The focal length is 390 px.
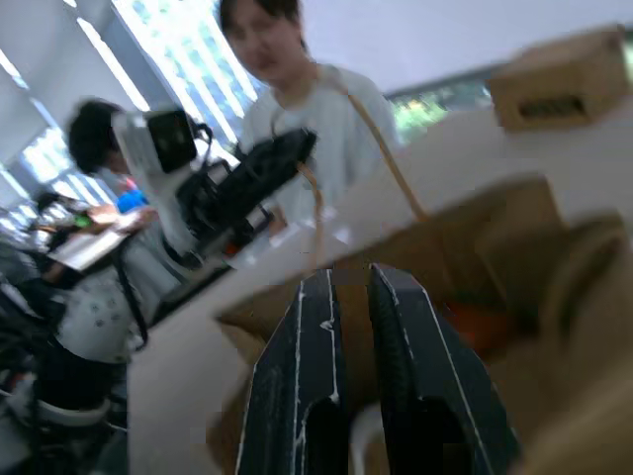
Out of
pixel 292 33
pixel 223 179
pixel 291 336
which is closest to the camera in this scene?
pixel 291 336

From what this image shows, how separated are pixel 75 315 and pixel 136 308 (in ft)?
0.163

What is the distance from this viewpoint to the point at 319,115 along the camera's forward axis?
0.869 meters

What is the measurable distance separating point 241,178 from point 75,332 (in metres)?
0.190

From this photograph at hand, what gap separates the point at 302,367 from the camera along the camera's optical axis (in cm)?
6.2

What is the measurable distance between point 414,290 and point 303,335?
25 mm

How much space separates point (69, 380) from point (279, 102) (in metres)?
0.736

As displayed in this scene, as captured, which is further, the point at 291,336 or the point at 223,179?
the point at 223,179

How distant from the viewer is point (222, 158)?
0.922 feet

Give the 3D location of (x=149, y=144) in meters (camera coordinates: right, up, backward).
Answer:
(-0.116, 0.067, -0.280)

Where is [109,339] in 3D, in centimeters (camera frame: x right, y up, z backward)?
(-16.7, -8.5, -32.1)

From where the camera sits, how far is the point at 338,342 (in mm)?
68

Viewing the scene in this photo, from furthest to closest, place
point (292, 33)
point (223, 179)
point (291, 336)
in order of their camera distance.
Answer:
point (292, 33) → point (223, 179) → point (291, 336)

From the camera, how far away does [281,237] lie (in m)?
0.689

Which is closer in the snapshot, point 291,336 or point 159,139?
point 291,336

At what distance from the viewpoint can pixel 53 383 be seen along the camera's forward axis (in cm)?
31.1

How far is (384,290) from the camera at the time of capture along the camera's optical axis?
8.2 cm

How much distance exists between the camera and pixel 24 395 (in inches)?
12.24

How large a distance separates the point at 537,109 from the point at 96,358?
0.585 metres

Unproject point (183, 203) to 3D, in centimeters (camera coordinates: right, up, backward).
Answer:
(-9.5, 2.5, -29.0)

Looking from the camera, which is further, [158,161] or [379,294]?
[158,161]

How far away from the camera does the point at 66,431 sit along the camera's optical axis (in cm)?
31.7

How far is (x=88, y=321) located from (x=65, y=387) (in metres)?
0.057
